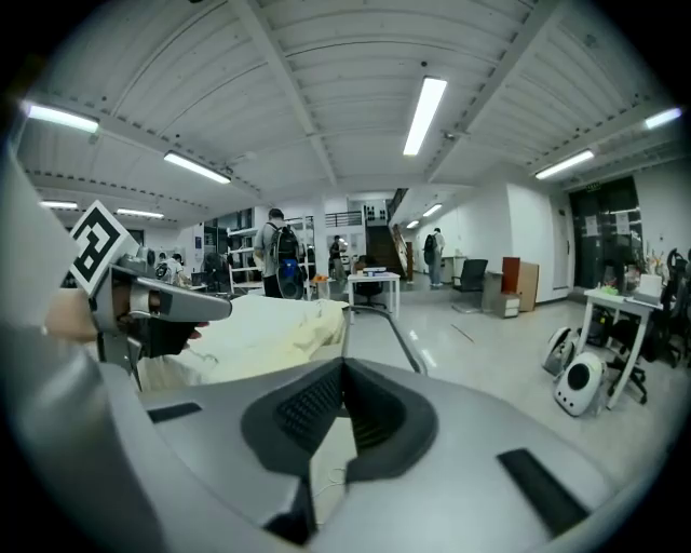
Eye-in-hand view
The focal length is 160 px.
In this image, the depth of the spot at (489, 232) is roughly 276.7 cm.
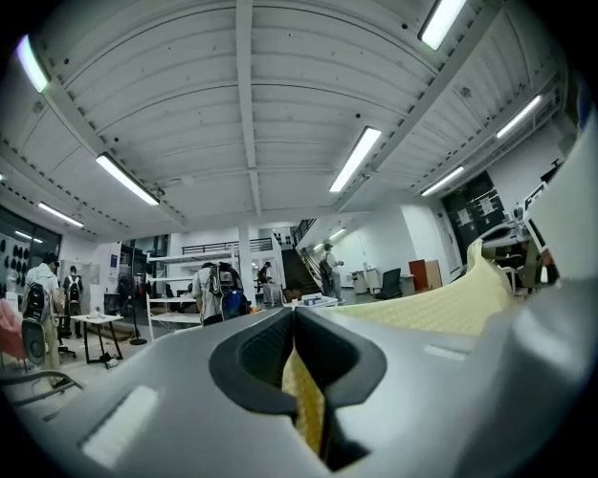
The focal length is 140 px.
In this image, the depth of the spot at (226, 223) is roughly 316.5 cm.
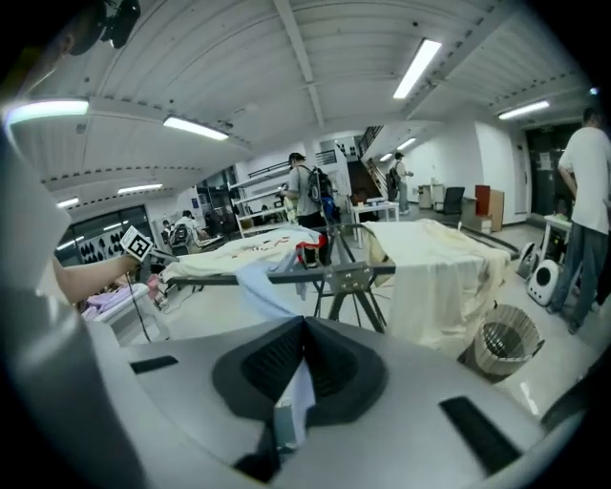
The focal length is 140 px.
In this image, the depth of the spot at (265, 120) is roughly 232.4 cm.
